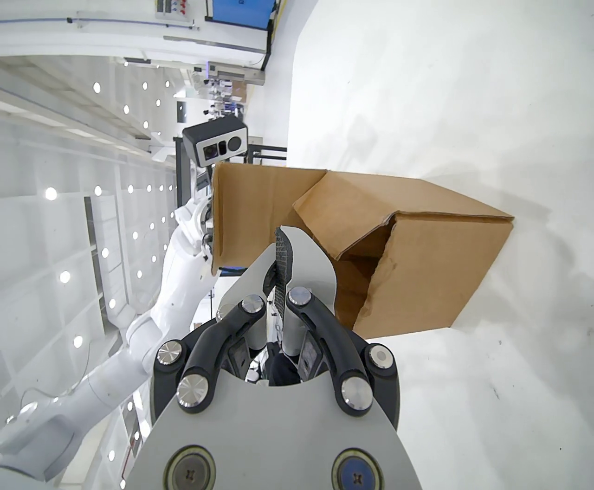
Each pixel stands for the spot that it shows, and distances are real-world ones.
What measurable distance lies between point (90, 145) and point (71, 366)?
3.95 metres

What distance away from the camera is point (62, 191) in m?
3.65

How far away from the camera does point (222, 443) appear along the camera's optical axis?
5.0 centimetres

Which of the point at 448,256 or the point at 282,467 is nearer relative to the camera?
the point at 282,467

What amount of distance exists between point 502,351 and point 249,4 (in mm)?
4194

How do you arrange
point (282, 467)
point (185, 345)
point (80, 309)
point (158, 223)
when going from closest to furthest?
point (282, 467)
point (185, 345)
point (80, 309)
point (158, 223)

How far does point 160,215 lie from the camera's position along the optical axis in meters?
5.98

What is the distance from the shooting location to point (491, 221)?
108 millimetres

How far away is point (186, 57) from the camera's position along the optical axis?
3.34 metres

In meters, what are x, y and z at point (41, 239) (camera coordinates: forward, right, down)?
(3.358, -3.616, -0.090)

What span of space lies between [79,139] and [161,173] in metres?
2.06

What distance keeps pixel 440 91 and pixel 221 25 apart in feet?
14.39

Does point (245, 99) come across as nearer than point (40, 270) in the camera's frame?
No

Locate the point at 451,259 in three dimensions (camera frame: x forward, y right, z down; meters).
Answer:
(0.113, 0.093, 0.008)

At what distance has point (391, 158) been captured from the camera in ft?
0.67

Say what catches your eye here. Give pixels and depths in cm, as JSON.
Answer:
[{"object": "carton", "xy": [441, 259], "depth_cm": 11.2}]

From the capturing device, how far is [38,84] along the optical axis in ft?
10.16

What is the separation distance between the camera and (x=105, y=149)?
14.226 ft
